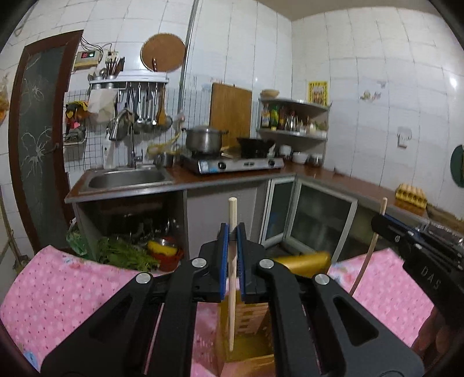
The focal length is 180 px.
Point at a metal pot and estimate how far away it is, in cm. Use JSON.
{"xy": [204, 139], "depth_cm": 109.3}
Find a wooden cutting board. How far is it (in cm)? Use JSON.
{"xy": [230, 109], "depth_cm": 150.7}
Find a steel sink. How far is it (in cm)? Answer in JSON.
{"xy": [125, 178], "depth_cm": 88.1}
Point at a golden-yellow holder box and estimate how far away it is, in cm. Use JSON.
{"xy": [255, 336], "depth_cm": 19.7}
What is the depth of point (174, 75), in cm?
115.3
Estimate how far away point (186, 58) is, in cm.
114.6
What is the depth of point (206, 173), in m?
1.051
